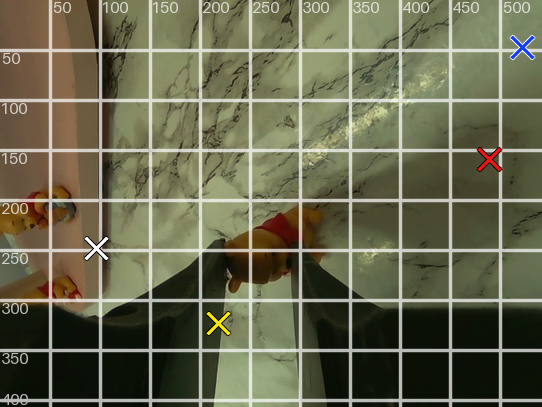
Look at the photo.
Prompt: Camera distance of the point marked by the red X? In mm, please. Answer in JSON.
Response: {"result_mm": 114}

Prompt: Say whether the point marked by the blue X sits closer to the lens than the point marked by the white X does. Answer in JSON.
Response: {"result": true}

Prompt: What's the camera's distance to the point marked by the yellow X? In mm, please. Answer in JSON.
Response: {"result_mm": 125}

